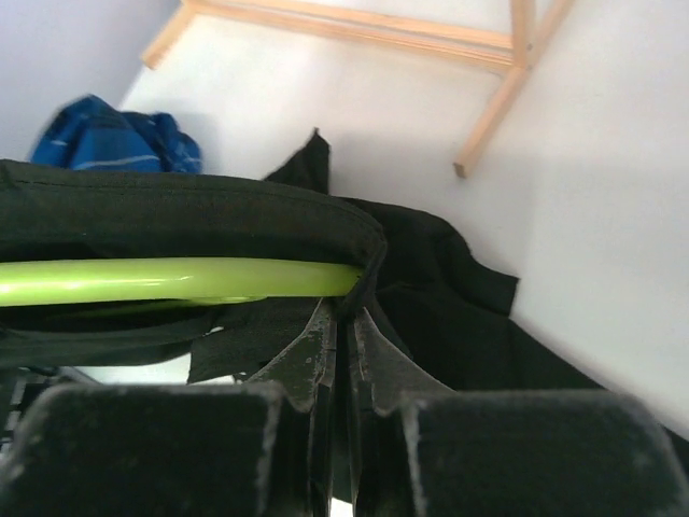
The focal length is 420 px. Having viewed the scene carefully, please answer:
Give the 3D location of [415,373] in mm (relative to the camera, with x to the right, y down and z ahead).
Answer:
(13, 23, 83)

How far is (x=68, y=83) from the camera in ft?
2.289

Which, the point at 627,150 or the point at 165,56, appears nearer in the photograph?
the point at 627,150

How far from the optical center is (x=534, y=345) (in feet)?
1.090

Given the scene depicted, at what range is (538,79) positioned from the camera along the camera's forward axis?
17.24 inches

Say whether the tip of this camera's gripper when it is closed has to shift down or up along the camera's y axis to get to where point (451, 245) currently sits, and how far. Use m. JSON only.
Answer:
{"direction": "up", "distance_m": 0.029}

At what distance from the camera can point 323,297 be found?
0.450 feet

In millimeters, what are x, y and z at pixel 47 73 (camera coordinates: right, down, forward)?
(-483, -297, 671)

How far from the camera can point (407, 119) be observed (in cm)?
48.0

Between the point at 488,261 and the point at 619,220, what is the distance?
0.372ft

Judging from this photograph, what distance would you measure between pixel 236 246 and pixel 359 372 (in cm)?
6.6

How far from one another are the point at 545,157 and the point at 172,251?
378mm

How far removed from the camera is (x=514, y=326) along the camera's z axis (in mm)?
342

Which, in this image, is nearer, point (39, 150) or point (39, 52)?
point (39, 150)

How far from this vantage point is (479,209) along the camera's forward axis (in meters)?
0.406

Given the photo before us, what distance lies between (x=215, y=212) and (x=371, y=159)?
37.0cm

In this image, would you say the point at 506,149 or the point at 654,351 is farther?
the point at 506,149

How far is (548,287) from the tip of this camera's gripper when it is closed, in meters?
0.271

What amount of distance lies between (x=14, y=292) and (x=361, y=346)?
92 millimetres

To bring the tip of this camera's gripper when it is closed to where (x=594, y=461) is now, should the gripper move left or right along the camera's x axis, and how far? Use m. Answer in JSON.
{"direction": "right", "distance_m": 0.020}

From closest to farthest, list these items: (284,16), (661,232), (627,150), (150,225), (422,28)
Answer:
1. (150,225)
2. (661,232)
3. (627,150)
4. (422,28)
5. (284,16)

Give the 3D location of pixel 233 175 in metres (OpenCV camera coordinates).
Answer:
(-0.150, -0.109, 0.549)

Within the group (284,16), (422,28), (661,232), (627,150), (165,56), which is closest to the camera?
(661,232)

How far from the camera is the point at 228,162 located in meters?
0.561

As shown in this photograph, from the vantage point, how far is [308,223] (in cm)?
13.2

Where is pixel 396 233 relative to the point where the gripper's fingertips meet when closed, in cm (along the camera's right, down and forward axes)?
(4.9, -4.1, 25.5)
